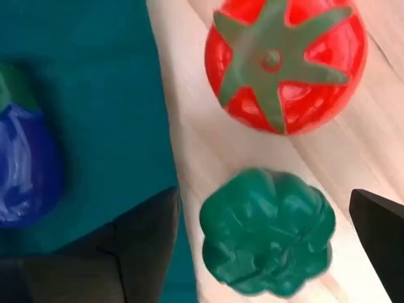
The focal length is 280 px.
From the hand's current position, the teal cloth at pixel <71, 68> is to the left.
To touch the tomato at pixel <283, 62>, the robot must shift its gripper 0.3 centimetres right, 5.3 centimetres up and 0.9 centimetres back.
With respect to the gripper tips, the lateral displacement of the eggplant at pixel <8, 160> is 11.1 centimetres left.
Measured along the approach axis, the fingertips are short of the teal cloth at pixel <71, 68> by 4.1 centimetres.
In the pointing direction, the distance still to close between the jaws and the eggplant at pixel <8, 160> is 1.5 centimetres.
